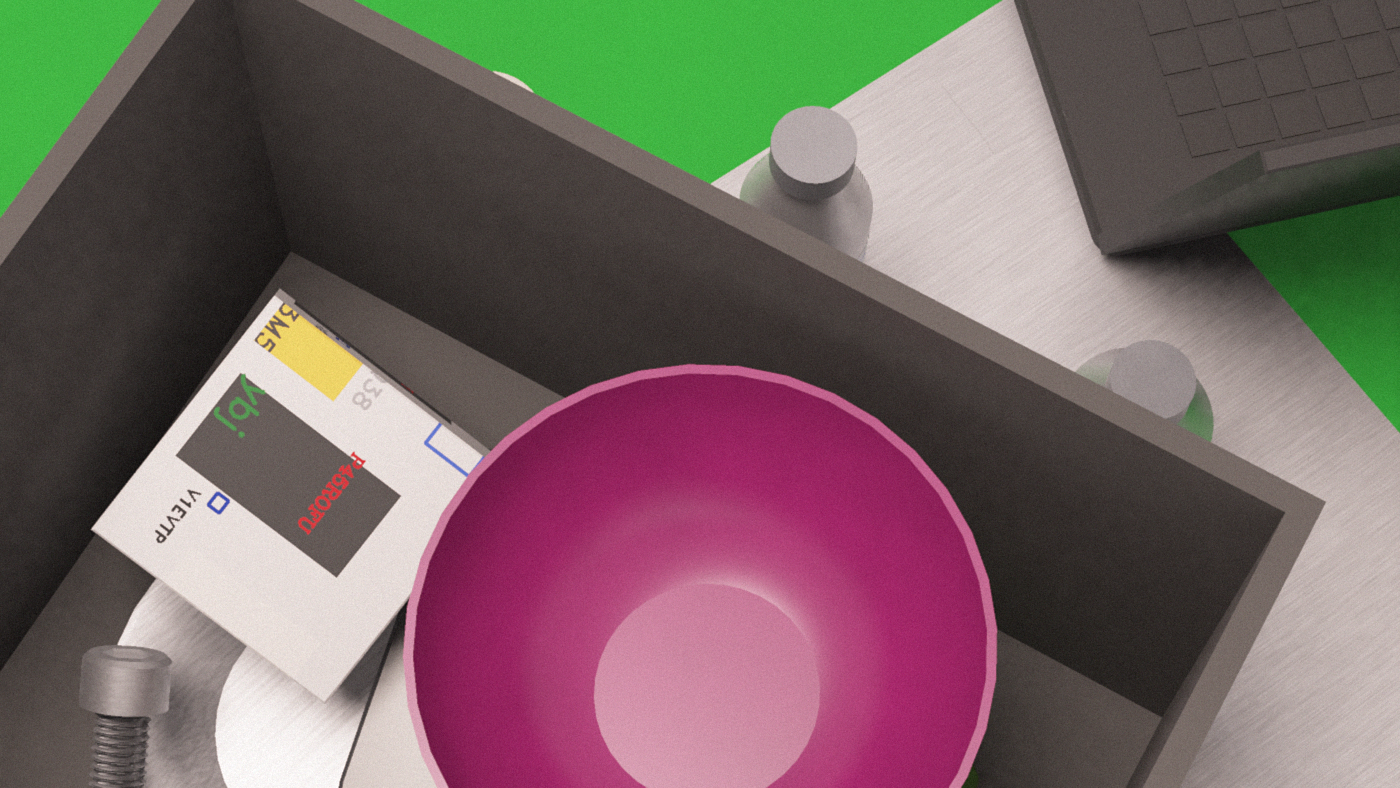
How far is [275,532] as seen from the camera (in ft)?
3.330

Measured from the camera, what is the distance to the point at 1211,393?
3.745 feet

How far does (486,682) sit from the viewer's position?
3.092 ft

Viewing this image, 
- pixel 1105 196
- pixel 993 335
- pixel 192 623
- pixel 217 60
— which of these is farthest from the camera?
pixel 1105 196

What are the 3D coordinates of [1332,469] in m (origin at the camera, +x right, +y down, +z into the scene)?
(0.244, 0.029, 1.130)

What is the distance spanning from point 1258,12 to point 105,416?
0.491 meters

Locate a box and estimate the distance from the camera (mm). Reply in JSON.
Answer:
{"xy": [295, 496], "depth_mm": 1014}

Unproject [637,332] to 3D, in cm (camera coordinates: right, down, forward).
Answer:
(-2.2, -2.2, 103.5)

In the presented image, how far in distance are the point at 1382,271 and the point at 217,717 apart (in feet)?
1.597

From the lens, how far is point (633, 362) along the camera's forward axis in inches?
41.78

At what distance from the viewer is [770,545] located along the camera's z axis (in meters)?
0.971

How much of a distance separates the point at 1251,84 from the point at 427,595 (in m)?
0.447

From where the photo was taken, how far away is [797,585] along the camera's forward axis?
3.180 feet

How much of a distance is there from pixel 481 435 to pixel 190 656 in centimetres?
13.9

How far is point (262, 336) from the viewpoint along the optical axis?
3.303ft

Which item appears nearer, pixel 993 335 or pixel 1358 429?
pixel 993 335

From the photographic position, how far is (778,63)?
1194 millimetres

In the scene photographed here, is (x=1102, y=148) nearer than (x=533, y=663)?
No
